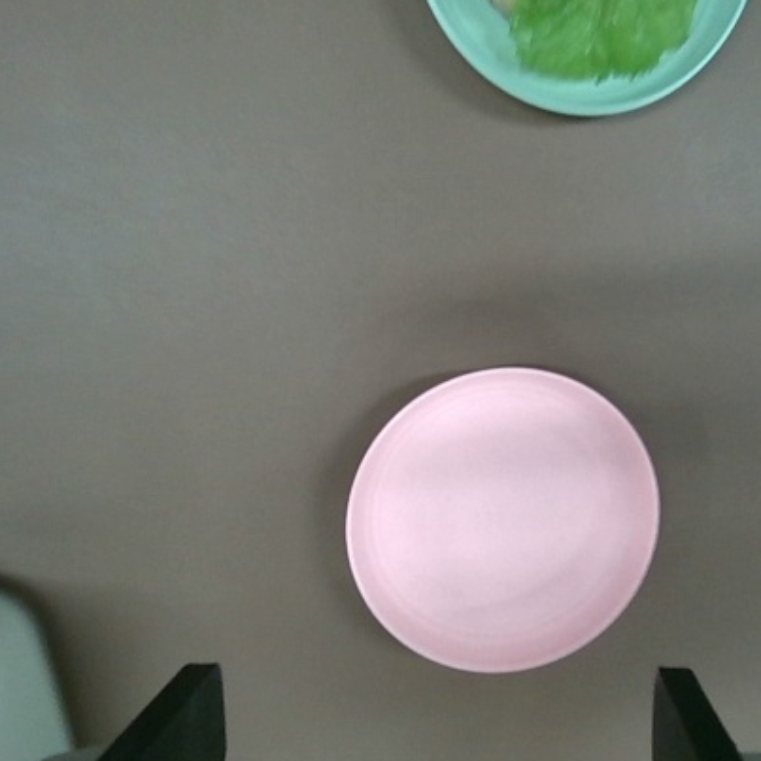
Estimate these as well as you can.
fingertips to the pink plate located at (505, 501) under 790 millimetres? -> Yes.
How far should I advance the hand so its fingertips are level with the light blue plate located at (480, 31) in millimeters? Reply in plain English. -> 265 millimetres forward.
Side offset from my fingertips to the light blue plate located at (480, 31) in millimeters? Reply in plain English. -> Should be 8 millimetres right.
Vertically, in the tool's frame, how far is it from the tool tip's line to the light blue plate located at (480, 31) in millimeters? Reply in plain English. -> Just 265 millimetres up.
